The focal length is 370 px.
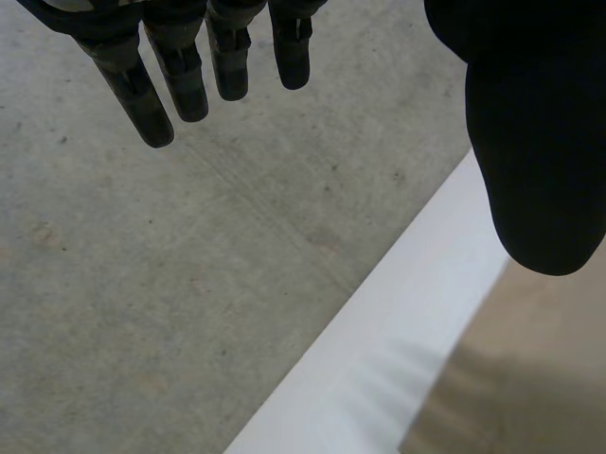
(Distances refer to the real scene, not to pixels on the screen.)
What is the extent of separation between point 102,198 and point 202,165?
15.3 cm

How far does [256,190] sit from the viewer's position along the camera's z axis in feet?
1.99

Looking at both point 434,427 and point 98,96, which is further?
point 98,96

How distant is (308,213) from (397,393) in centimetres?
34.8

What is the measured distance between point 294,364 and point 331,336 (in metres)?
0.09

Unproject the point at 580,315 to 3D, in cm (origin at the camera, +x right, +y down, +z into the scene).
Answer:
(18.4, 5.7, 24.5)

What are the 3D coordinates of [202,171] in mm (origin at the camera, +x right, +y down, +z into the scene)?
(-161, -93, 586)

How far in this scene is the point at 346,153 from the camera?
2.132ft

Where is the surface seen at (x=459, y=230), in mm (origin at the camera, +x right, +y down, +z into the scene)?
(200, 0, 477)

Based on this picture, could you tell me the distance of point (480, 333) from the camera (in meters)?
0.30

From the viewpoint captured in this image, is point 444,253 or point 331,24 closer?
point 444,253

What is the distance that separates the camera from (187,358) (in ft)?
1.82

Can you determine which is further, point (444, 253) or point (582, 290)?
point (444, 253)

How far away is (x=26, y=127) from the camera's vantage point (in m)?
0.53

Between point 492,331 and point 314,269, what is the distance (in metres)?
0.35

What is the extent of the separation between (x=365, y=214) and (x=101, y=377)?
0.48m

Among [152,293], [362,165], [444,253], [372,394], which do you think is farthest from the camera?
[362,165]

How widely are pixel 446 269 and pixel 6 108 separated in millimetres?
637

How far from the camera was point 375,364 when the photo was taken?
0.40 m

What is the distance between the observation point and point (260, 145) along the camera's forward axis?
61.4 cm

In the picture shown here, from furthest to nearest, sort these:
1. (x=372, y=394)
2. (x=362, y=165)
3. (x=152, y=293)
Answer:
(x=362, y=165) → (x=152, y=293) → (x=372, y=394)

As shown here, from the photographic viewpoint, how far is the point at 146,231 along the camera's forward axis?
55.8 cm

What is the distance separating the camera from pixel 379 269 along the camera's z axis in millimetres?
618
